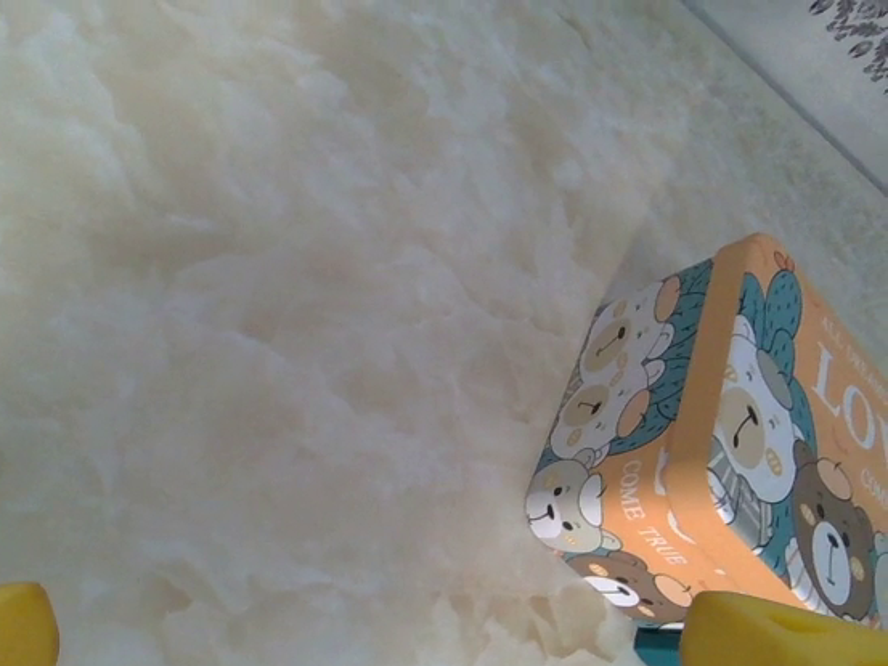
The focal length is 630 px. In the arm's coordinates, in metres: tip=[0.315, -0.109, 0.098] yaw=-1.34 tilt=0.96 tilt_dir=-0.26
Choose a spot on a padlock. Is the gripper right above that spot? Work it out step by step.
Padlock: pixel (660, 650)
Spot straight below the gripper: (182, 618)
Error right in the image ~ 0.179 m
Error up in the image ~ -0.011 m
Image right, in the arm's axes = (cos(yaw), sin(yaw)) = (cos(-1.34), sin(-1.34)) = (0.229, -0.973)
Image up, in the arm's axes = (-sin(yaw), cos(yaw)) = (0.973, 0.229)
Move = error right * image right + error up * image up = 0.179 * (0.229, -0.973) + (-0.011) * (0.973, 0.229) = (0.030, -0.177) m
Goal = tip + move = (0.315, -0.109) + (0.030, -0.177) = (0.345, -0.286) m
Length of the move = sqrt(0.030**2 + (-0.177)**2) = 0.180 m
Lined up (within 0.02 m)? 0.180 >= 0.02, so no
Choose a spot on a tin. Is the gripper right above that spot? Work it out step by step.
Tin: pixel (728, 448)
Spot straight below the gripper: (182, 618)
Error right in the image ~ 0.129 m
Error up in the image ~ 0.047 m
Image right, in the arm's axes = (cos(yaw), sin(yaw)) = (cos(-1.34), sin(-1.34)) = (0.229, -0.973)
Image up, in the arm's axes = (-sin(yaw), cos(yaw)) = (0.973, 0.229)
Move = error right * image right + error up * image up = 0.129 * (0.229, -0.973) + 0.047 * (0.973, 0.229) = (0.075, -0.115) m
Goal = tip + move = (0.315, -0.109) + (0.075, -0.115) = (0.390, -0.224) m
Length of the move = sqrt(0.075**2 + (-0.115)**2) = 0.137 m
Lined up (within 0.02 m)? 0.137 >= 0.02, so no
